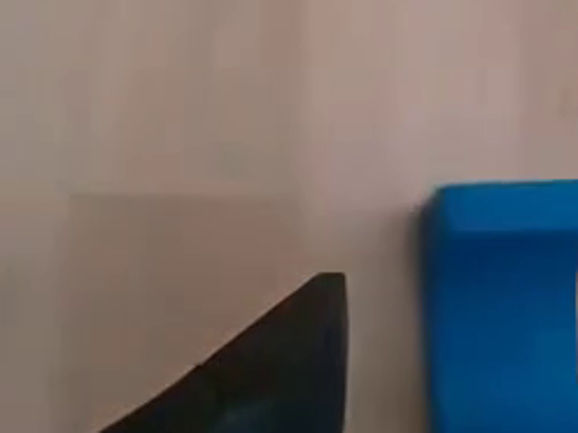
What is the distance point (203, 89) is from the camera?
0.534 ft

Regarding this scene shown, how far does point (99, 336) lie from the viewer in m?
0.158

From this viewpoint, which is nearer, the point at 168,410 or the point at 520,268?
the point at 168,410

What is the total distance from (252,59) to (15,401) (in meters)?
0.084

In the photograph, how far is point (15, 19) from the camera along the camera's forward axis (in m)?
0.167

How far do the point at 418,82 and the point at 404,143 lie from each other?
0.54 inches

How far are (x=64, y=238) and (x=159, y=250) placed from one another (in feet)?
0.064

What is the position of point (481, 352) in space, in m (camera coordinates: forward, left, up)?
(0.143, -0.037, -0.026)

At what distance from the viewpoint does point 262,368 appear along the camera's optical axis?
7.6 centimetres

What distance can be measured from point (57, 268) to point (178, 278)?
0.080 feet

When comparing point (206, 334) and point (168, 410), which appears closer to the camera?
point (168, 410)

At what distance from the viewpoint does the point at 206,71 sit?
0.536 ft

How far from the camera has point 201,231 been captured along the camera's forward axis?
15.9 centimetres

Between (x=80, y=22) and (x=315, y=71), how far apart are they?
51 millimetres

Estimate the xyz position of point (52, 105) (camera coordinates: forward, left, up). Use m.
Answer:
(0.164, 0.048, 0.023)

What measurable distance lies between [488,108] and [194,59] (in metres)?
0.064

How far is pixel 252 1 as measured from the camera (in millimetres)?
165

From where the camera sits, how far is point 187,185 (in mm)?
161

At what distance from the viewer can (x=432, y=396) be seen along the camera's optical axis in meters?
0.148

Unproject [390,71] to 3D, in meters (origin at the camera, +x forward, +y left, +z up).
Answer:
(0.161, -0.022, 0.032)

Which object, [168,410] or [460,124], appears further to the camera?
[460,124]
